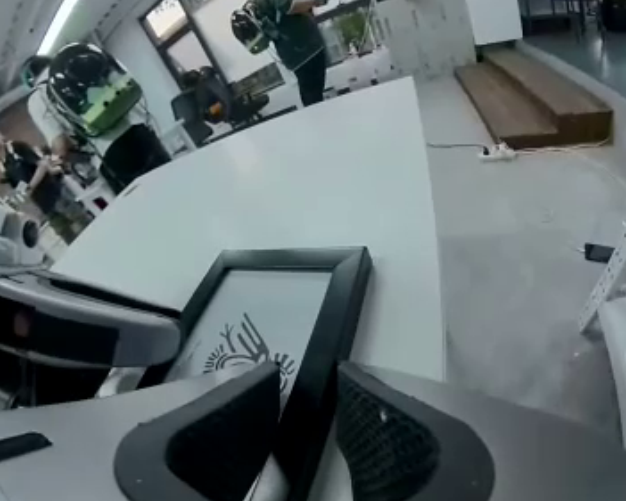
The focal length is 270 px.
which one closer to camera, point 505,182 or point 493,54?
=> point 505,182
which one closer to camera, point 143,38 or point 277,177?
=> point 277,177
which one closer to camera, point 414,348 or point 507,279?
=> point 414,348
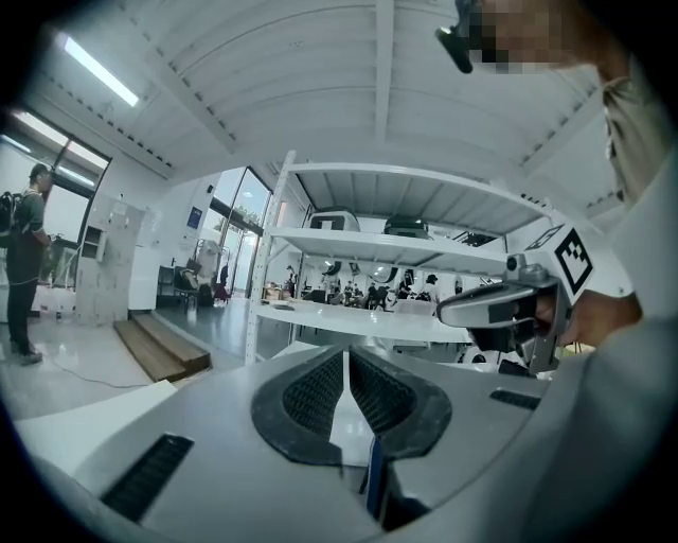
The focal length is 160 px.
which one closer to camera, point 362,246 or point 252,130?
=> point 362,246
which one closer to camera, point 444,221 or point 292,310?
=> point 292,310
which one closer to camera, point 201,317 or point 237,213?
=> point 201,317
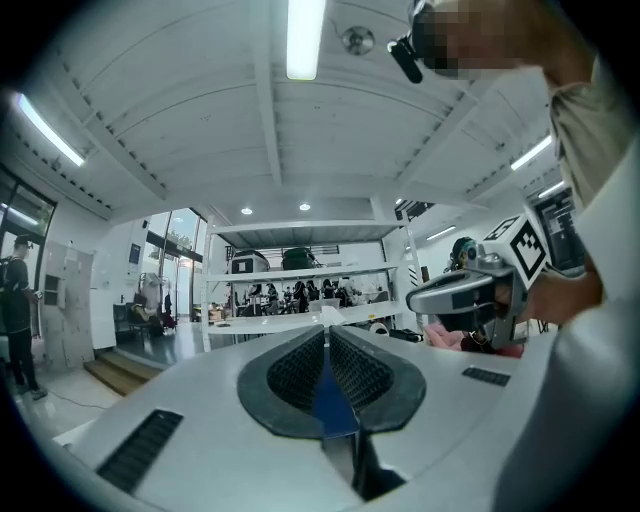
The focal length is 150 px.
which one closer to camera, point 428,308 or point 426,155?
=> point 428,308
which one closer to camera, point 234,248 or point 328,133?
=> point 328,133
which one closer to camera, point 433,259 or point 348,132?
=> point 348,132
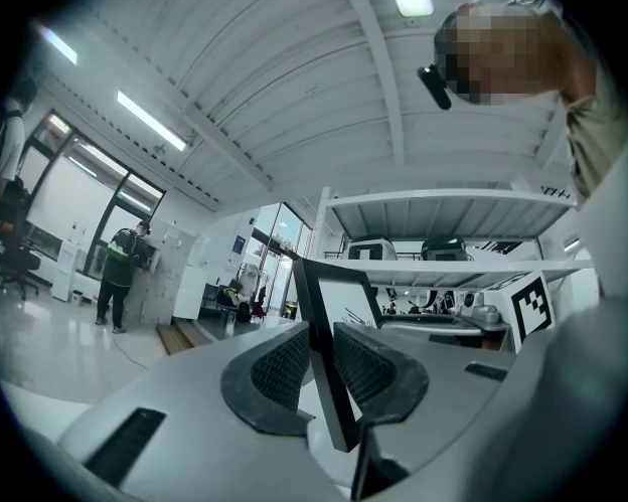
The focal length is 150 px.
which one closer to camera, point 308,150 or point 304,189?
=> point 308,150
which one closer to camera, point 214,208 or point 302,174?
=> point 302,174
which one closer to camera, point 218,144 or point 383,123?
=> point 383,123
